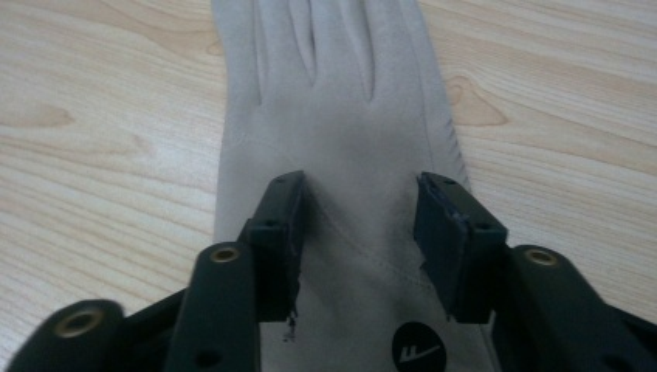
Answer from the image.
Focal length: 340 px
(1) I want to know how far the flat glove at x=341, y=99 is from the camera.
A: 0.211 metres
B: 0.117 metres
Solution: B: 0.117 metres
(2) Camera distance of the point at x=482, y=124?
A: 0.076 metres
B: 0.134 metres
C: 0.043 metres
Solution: B: 0.134 metres
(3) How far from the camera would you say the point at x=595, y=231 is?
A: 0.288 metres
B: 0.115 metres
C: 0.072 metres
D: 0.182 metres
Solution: B: 0.115 metres
